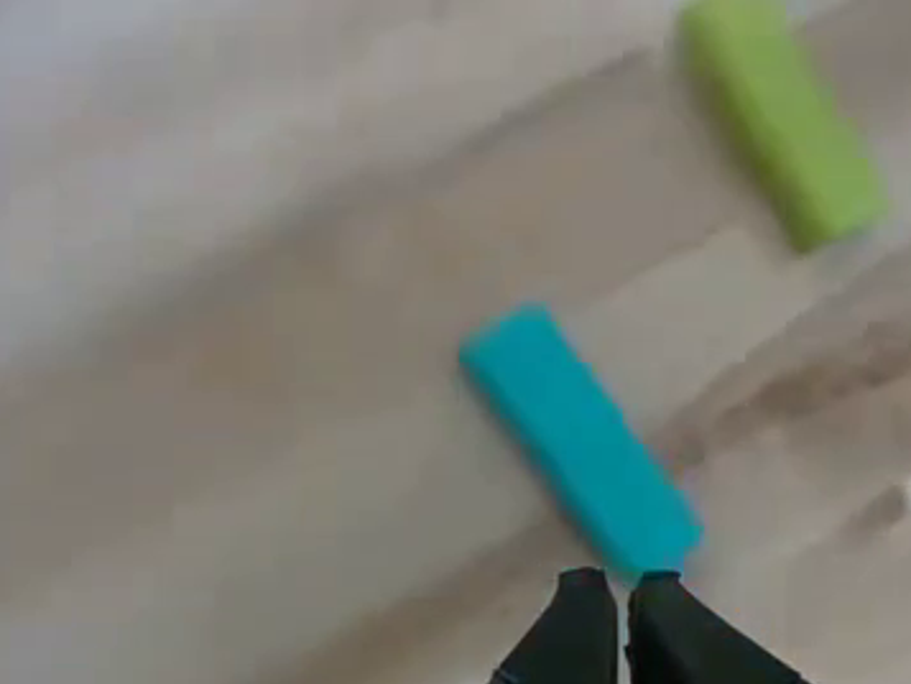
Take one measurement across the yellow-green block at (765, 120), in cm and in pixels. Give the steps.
Real size ≈ 3.0 cm
Edges: (728, 142), (825, 87)
Apparent size = √((825 - 728)² + (142 - 87)²) = 112 px
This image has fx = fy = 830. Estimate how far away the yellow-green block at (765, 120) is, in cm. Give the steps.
Distance = focal length · real size / apparent size = 830 · 3.0 / 112 = 22.2 cm
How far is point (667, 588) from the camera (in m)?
0.100
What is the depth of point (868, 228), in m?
0.245
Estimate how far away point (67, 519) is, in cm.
20.0
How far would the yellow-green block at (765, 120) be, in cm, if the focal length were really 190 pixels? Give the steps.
Distance = focal length · real size / apparent size = 190 · 3.0 / 112 = 5.1 cm
